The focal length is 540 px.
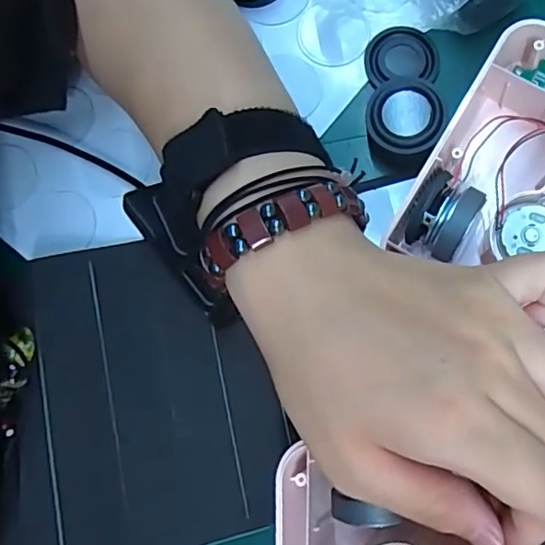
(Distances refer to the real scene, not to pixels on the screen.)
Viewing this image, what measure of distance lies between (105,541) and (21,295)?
0.12 m

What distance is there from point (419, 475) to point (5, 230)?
24.2 cm

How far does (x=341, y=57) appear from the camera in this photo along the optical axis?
10.97 inches

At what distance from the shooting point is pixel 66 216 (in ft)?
1.00

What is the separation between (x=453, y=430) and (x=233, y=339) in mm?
133

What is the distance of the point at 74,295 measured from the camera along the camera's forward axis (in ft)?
0.94

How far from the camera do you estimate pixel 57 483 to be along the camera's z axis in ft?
0.90

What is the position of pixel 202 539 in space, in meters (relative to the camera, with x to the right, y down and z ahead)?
(-0.025, 0.114, 0.262)

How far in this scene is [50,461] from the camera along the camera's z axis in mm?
277

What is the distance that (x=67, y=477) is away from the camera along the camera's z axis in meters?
0.28

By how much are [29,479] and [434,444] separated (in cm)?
19.8

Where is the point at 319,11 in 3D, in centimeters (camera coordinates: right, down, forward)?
(2.6, -14.1, 28.1)

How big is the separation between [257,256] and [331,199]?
0.03 metres

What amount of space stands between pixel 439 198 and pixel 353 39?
0.383ft

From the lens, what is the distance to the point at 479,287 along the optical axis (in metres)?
0.17

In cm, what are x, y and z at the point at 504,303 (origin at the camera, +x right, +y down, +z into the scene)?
(7.7, 1.0, 16.9)

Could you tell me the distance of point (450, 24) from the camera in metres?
0.26

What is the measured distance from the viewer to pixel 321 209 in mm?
190
